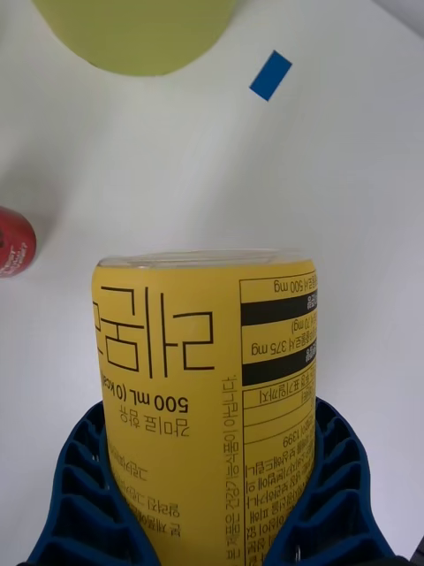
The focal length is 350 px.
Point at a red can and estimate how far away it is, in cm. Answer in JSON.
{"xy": [13, 240], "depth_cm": 22.5}
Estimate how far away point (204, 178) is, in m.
0.277
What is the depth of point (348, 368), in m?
0.299
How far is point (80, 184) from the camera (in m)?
0.267
